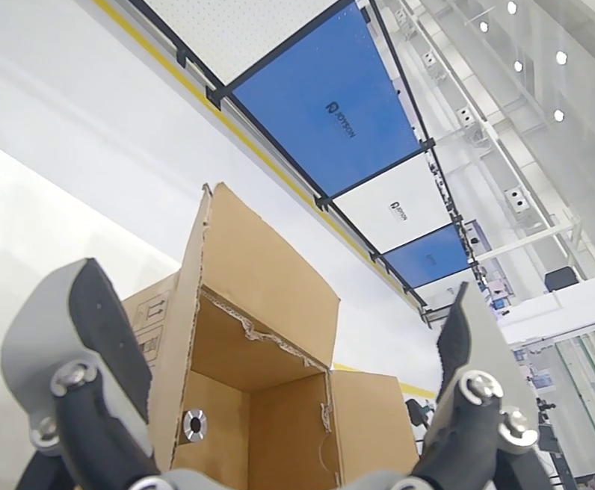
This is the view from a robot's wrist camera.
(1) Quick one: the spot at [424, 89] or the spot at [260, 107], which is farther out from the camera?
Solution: spot at [424, 89]
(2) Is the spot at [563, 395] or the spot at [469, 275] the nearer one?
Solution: spot at [469, 275]
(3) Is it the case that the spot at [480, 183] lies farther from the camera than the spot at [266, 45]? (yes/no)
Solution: Yes.
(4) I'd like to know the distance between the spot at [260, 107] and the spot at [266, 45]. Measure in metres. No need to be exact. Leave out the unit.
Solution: 0.4
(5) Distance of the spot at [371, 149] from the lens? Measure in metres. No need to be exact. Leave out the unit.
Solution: 3.0
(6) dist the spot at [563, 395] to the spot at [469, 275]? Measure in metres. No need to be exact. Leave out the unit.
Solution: 4.2
